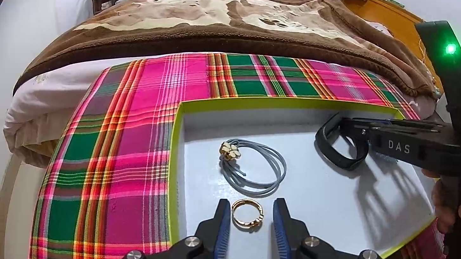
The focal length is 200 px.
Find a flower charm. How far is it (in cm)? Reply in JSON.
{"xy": [230, 151], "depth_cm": 14.8}
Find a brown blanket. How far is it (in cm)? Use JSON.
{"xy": [129, 29], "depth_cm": 44.0}
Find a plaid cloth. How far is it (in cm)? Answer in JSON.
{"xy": [103, 201], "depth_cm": 11.9}
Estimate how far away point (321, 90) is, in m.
0.256
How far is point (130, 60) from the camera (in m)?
0.324
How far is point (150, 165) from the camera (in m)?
0.147
